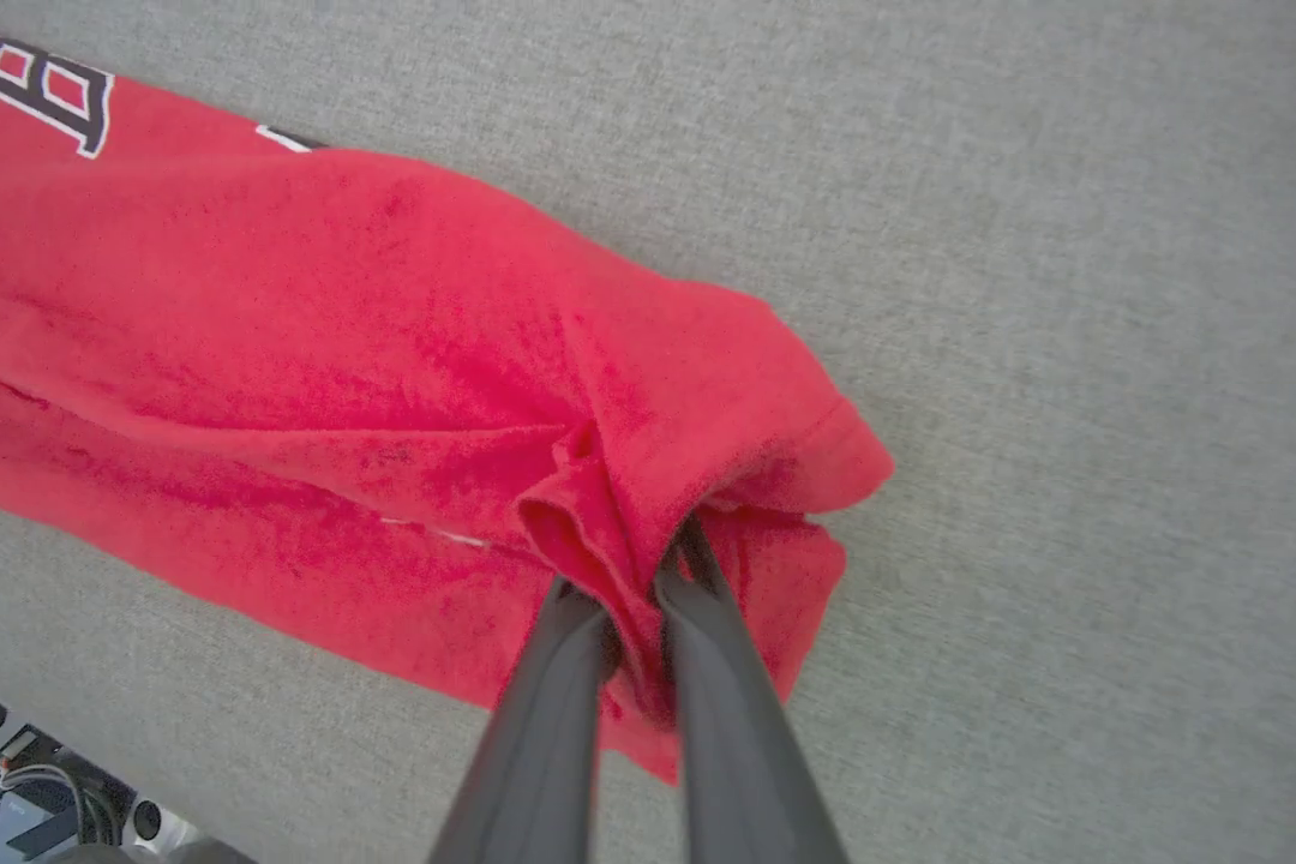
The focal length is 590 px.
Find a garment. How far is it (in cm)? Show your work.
Location: (283, 364)
Edge pixels: (230, 606), (414, 160)
Span in the image = sqrt((414 - 230)**2 + (606 - 160)**2) = 482 px
Real span ~ 13.0 cm
Distance = focal length * real span / span in the image = 590 * 13.0 / 482 = 15.9 cm
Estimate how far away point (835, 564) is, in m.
0.134
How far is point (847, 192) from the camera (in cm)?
14.6
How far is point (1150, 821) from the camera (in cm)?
13.0
